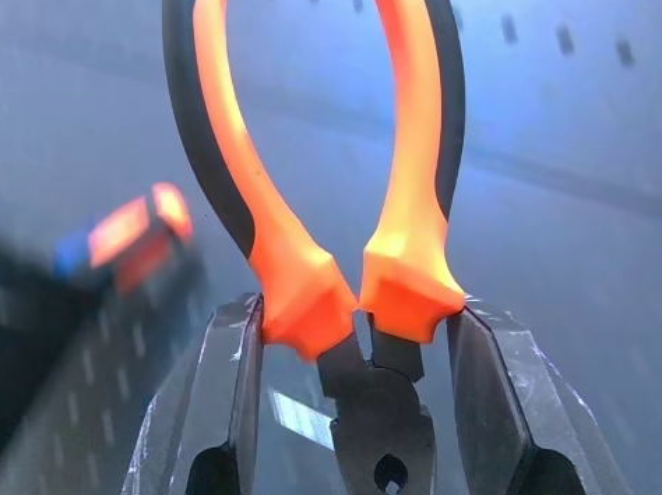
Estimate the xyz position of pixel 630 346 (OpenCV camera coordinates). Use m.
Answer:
(0.118, 0.039, 0.220)

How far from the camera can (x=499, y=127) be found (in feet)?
0.83

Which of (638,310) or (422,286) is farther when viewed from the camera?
(638,310)

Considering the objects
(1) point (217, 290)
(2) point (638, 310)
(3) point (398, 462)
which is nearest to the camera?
(3) point (398, 462)

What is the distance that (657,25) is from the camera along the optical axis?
243mm

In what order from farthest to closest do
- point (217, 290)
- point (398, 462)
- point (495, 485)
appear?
point (217, 290)
point (398, 462)
point (495, 485)

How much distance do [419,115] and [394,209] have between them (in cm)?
1.7

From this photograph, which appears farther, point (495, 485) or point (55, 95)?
point (55, 95)

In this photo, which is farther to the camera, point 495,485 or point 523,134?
point 523,134

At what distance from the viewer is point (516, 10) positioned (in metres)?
0.26

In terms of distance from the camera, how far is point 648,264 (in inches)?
8.81

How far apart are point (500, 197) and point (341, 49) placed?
10.8cm

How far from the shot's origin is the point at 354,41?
27.9 centimetres

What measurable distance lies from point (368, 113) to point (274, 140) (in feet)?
0.16

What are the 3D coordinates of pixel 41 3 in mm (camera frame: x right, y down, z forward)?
(-180, -152, 346)

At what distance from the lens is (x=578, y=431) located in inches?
2.85

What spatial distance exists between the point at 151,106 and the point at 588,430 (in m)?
0.28

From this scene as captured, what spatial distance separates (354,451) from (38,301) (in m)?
0.15

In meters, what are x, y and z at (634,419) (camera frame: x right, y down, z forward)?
(0.118, 0.067, 0.215)

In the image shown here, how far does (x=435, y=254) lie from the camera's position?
0.10 metres

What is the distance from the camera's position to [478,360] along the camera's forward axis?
92 millimetres

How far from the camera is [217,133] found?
3.72 inches
